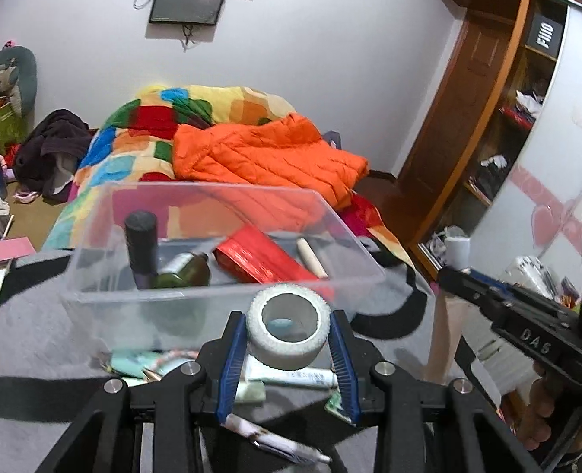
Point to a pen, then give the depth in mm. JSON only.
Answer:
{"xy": [276, 441], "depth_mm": 136}

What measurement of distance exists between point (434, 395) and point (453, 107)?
2418mm

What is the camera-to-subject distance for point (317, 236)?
0.328 meters

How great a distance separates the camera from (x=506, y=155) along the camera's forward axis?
3.674 ft

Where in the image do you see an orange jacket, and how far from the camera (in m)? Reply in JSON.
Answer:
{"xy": [271, 153], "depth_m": 0.612}

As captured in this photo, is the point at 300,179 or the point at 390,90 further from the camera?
the point at 390,90

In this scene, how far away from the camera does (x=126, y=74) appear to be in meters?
1.143

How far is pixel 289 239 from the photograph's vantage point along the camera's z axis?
1.184 ft

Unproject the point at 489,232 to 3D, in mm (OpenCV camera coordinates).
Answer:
(1021, -36, 1085)

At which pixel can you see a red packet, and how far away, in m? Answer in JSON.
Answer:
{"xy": [263, 259], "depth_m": 0.273}

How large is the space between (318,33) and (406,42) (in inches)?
30.63

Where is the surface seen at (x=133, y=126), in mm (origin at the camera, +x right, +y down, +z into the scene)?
(-457, -330, 631)

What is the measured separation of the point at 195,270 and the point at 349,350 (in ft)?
0.522

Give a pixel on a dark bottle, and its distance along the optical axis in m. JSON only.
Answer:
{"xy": [140, 244], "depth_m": 0.169}

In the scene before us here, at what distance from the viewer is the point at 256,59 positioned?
1.405 m

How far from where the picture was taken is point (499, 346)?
0.610m

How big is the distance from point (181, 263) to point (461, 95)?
7.861 feet

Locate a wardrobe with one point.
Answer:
(505, 114)

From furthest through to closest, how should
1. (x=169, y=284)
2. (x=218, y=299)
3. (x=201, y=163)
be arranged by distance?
(x=201, y=163), (x=169, y=284), (x=218, y=299)

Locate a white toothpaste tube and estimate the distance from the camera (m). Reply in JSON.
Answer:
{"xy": [293, 376], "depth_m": 0.186}

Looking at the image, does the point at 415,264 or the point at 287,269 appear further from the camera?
the point at 415,264

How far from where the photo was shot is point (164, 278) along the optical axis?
18.7cm

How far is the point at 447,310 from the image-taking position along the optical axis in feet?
0.573
